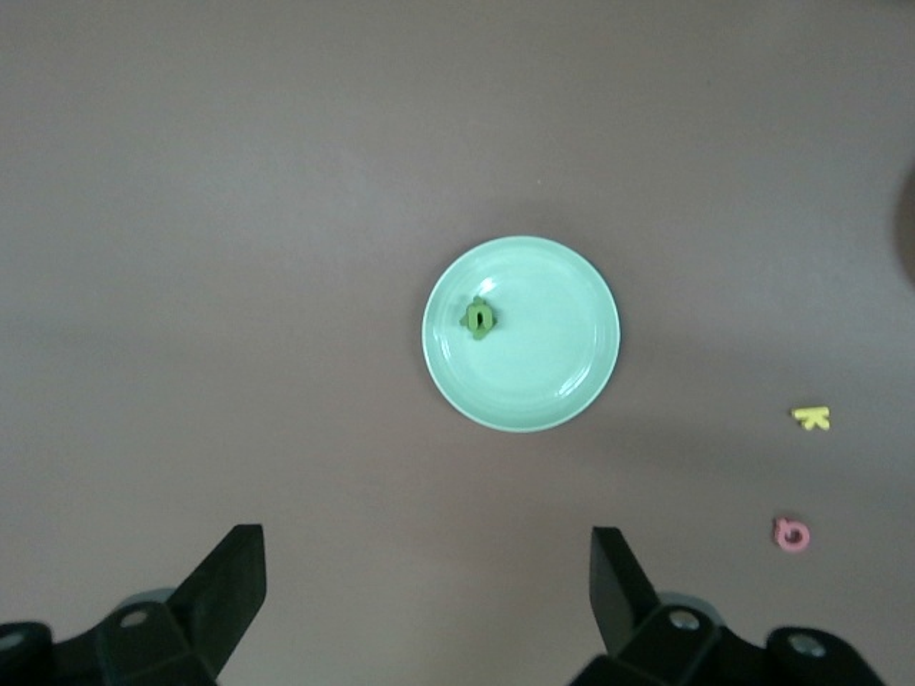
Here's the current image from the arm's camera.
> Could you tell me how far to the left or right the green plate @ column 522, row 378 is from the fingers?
7.4 cm to the right
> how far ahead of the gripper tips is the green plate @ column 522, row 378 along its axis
Approx. 42.8 cm
